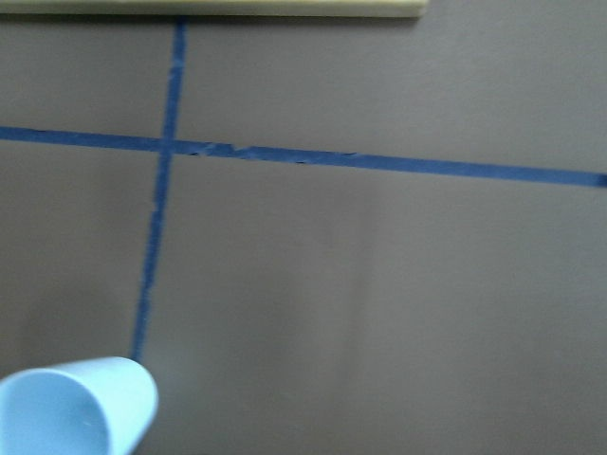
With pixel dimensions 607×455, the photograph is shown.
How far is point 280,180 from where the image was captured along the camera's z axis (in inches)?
12.22

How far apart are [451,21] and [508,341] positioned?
0.752ft

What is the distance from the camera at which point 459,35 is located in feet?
1.034

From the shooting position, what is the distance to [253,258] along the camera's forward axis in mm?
307

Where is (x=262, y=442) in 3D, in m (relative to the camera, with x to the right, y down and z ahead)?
(-0.029, 0.146, 0.296)

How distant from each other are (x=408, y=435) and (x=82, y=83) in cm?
33.9

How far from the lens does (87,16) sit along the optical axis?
32.5 cm

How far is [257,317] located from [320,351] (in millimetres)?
49

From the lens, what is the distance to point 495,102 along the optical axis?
310 mm

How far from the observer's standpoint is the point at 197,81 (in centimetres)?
31.8

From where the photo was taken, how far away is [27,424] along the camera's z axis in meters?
0.254

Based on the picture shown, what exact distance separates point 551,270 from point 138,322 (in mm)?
287

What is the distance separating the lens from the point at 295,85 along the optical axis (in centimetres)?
31.6

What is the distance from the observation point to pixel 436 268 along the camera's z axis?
0.302 metres

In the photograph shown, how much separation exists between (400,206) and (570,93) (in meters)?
0.145

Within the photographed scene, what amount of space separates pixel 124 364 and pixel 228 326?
6.9 centimetres

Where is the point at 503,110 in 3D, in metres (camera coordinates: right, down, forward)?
(0.140, -0.082, 0.309)

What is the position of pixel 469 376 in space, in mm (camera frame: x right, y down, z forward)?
(111, 102, 296)
